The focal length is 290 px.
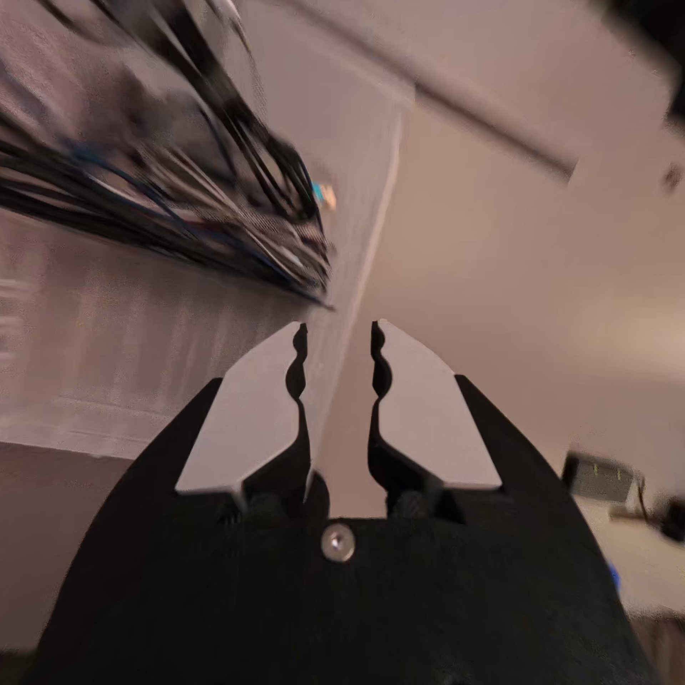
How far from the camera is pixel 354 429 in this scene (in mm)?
312

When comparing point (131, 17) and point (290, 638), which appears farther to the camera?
point (131, 17)

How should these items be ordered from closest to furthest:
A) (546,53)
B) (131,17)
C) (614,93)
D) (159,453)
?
1. (159,453)
2. (131,17)
3. (546,53)
4. (614,93)

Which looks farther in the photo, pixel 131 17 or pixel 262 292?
pixel 262 292

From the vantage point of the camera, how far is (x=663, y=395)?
1.565 feet

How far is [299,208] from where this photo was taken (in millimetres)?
245

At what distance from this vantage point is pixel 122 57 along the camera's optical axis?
0.734ft

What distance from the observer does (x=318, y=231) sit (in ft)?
0.850

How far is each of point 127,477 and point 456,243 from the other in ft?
1.115

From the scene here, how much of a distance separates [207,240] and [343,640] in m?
0.239

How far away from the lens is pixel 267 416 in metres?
0.080

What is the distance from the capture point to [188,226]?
21.4 cm

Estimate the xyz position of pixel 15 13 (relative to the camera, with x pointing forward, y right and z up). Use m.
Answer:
(0.205, -0.233, 0.235)

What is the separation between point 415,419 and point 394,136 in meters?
0.309

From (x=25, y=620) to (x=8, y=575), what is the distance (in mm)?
45

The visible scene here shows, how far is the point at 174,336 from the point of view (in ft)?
0.846

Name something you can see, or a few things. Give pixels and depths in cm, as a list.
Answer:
- translucent white bin [355, 229]: 28.9 cm
- small grey box [600, 478]: 43.5 cm

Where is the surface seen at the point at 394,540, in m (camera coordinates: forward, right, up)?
(0.050, 0.009, -0.035)
